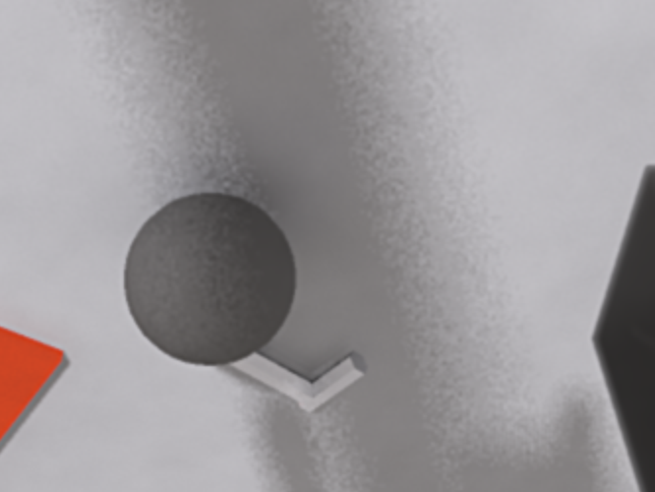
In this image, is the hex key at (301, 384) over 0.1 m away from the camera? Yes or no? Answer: yes
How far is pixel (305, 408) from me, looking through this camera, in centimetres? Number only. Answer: 30.4
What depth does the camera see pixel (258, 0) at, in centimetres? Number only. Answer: 21.2
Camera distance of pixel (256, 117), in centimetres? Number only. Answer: 23.4
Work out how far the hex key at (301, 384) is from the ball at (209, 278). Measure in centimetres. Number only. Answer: 8.8
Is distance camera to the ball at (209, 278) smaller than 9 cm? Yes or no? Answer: no
